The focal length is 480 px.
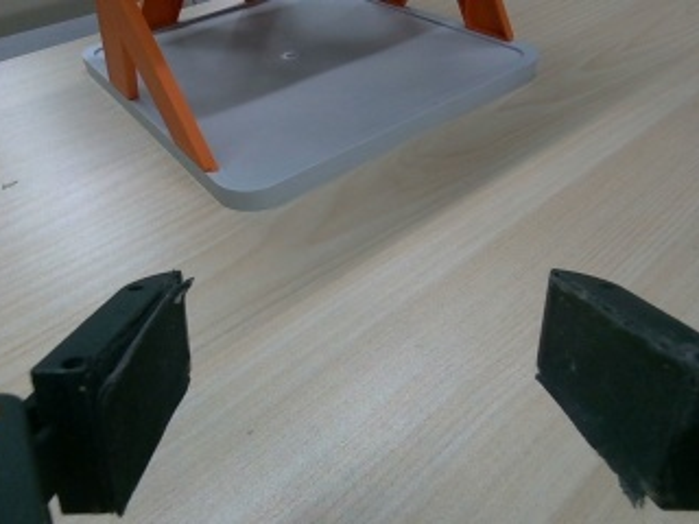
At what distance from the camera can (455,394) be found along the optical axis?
0.518 feet

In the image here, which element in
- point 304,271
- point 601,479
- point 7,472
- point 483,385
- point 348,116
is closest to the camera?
point 7,472

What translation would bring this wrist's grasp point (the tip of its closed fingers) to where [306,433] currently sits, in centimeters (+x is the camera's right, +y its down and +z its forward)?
(-1.8, 4.6, 3.4)

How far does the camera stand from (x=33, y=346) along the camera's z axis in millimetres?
172

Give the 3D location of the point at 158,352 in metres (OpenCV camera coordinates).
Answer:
(-0.033, 0.016, 0.080)

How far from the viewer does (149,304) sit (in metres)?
0.08

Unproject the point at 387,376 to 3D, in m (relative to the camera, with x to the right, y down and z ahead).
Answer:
(0.013, 0.039, 0.163)

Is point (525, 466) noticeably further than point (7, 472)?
Yes

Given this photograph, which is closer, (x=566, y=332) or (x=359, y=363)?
(x=566, y=332)

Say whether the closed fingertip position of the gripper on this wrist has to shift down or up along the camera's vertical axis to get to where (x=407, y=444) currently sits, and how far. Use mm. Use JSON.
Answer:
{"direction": "down", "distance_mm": 48}

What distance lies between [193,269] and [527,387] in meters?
0.14

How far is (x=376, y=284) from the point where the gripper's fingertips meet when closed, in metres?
0.08

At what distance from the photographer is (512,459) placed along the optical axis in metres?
0.14

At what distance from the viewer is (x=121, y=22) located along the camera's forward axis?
0.23 m

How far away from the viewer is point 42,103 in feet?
1.01

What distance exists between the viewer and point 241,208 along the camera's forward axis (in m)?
0.23

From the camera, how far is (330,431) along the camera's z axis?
0.15m

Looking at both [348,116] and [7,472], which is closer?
[7,472]

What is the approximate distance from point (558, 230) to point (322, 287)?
108mm

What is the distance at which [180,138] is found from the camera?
23.6 cm

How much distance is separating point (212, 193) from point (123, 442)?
0.593 ft

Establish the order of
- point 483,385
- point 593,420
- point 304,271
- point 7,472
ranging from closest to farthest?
point 7,472 < point 593,420 < point 483,385 < point 304,271

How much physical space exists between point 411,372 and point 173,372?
95mm

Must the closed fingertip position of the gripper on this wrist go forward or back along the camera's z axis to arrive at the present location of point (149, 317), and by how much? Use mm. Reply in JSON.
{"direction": "back", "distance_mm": 36}

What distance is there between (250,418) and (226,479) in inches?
0.79

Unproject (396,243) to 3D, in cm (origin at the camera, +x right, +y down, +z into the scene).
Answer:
(2.0, -0.8, 20.9)

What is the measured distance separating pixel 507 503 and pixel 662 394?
3.16 inches
